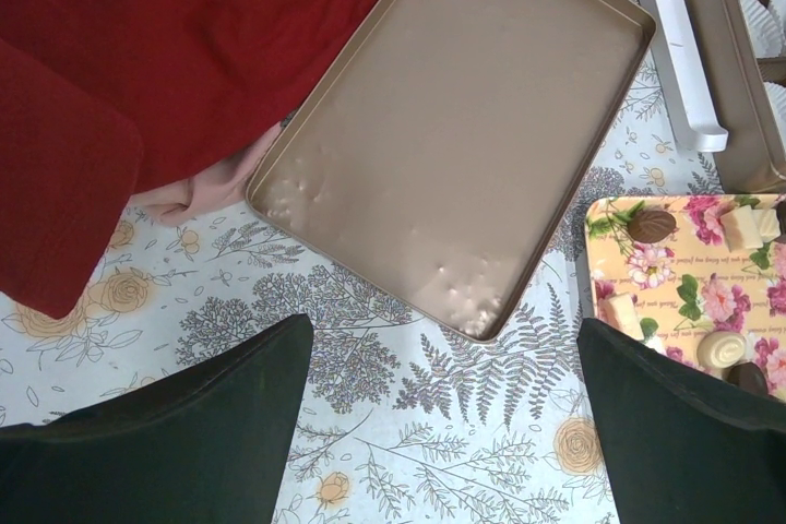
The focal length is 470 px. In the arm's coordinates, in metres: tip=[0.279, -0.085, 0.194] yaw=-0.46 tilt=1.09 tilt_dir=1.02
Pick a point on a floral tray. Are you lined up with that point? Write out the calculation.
Floral tray: pixel (781, 294)
Spot straight below the gripper: (402, 349)
Gap right in the picture: about 0.310 m
Gap up in the picture: about 0.048 m
Picture right, in the arm's axes = (cos(yaw), sin(yaw)) = (cos(-0.46), sin(-0.46)) = (0.896, -0.444)
Picture up, in the arm's axes = (-sin(yaw), cos(yaw)) = (0.444, 0.896)
Move = gap right * picture right + gap up * picture up = 0.310 * (0.896, -0.444) + 0.048 * (0.444, 0.896) = (0.299, -0.095) m
New position = tip + move = (0.279, -0.085) + (0.299, -0.095) = (0.578, -0.180) m
Length of the move = sqrt(0.299^2 + (-0.095)^2) = 0.314 m
Lined up (within 0.02 m)? 0.314 >= 0.02, so no
